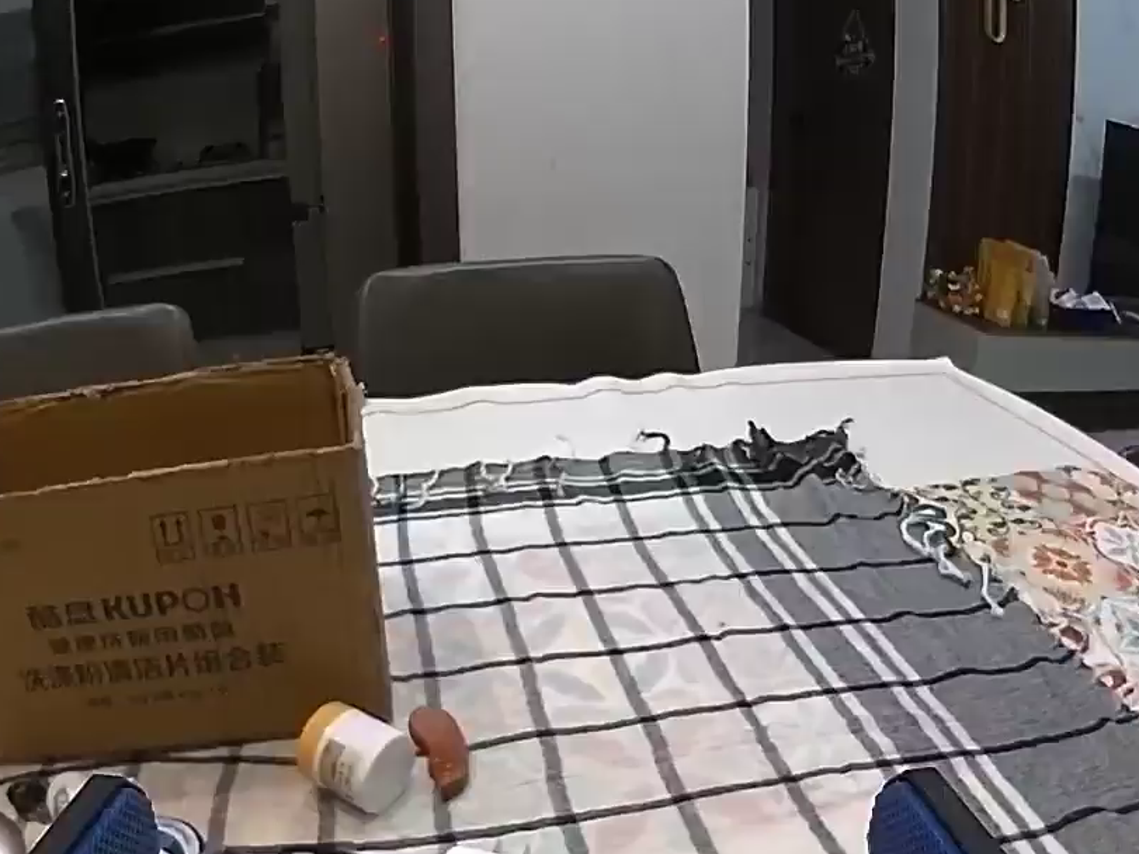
Of the two objects the cardboard box @ (134, 568) and the small bottle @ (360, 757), which is shorter lengthwise in real life?
(A) the small bottle
(B) the cardboard box
(A)
Which way across the photo must the small bottle be dragged so that it reaches the cardboard box @ (134, 568)? Choose right or left.
(A) right
(B) left
(B)
If someone slid the cardboard box @ (134, 568) over to the small bottle, would it travel up or down in the frame?
(A) down
(B) up
(A)
